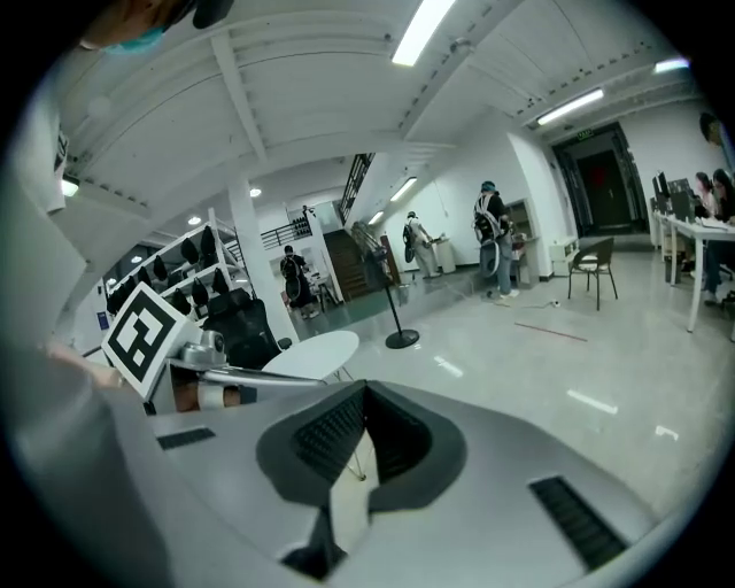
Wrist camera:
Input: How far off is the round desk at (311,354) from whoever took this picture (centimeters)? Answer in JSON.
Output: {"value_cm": 74.4}
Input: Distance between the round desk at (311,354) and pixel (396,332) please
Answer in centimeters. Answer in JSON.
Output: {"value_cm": 156.6}
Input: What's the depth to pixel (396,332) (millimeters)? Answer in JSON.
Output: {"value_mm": 2178}
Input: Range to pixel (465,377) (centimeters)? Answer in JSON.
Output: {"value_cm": 109.7}
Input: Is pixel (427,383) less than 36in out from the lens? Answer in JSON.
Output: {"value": false}
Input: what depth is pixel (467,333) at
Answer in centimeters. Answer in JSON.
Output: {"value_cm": 163.3}
